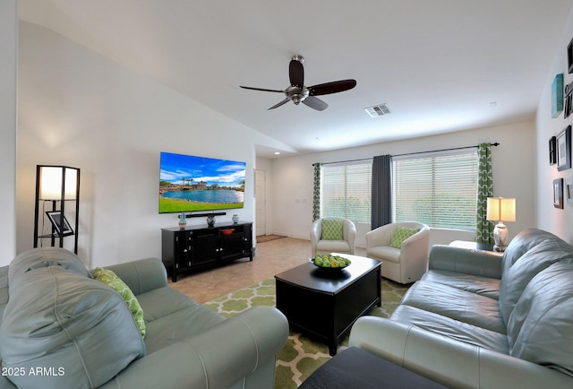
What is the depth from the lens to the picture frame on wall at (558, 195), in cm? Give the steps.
Opposite edges: (558, 178), (558, 208)
Physical size parallel to the image plane ≈ 26.2 cm
Size in the image = 208 - 178 = 30 px
Focal length ≈ 240 px
Depth = focal length × physical size / size in the image = 240 × 26.2 / 30 = 209.6 cm
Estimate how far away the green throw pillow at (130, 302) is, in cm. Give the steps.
Opposite edges: (94, 269), (146, 333)
Physical size parallel to the image plane ≈ 44.6 cm
Size in the image = √((146 - 94)² + (333 - 269)²) = 82 px
Depth = focal length × physical size / size in the image = 240 × 44.6 / 82 = 130.5 cm
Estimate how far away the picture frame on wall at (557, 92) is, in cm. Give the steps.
Opposite edges: (557, 74), (557, 116)
Physical size parallel to the image plane ≈ 35.6 cm
Size in the image = 116 - 74 = 42 px
Depth = focal length × physical size / size in the image = 240 × 35.6 / 42 = 203.4 cm
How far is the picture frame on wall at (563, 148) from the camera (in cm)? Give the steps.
Opposite edges: (566, 126), (566, 170)
Physical size parallel to the image plane ≈ 33.6 cm
Size in the image = 170 - 126 = 44 px
Depth = focal length × physical size / size in the image = 240 × 33.6 / 44 = 183.3 cm
